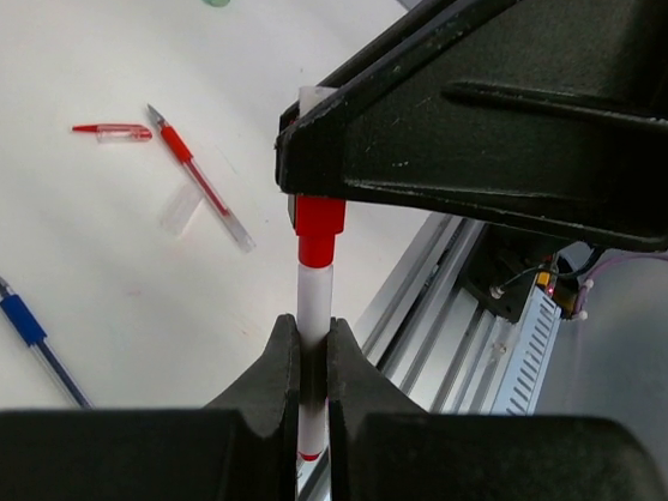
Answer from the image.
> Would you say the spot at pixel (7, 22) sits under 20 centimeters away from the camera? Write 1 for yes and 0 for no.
0
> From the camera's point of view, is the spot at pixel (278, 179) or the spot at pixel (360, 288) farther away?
The spot at pixel (360, 288)
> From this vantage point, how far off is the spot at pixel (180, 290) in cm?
~30.3 centimeters
